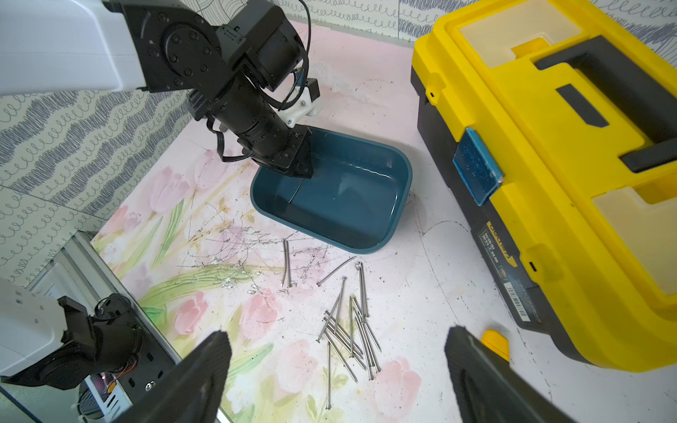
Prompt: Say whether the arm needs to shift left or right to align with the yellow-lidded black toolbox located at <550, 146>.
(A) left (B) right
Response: B

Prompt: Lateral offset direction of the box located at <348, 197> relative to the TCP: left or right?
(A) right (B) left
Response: A

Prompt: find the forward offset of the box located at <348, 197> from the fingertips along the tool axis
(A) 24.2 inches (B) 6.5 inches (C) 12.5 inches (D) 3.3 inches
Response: C

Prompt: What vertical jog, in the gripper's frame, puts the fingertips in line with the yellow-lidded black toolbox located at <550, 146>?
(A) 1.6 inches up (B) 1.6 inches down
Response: A

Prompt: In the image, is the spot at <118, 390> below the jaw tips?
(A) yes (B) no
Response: A

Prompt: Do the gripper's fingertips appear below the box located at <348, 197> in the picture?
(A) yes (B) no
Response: A

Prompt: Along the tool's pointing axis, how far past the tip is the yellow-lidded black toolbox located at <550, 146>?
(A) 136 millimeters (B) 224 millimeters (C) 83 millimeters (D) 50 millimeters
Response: A

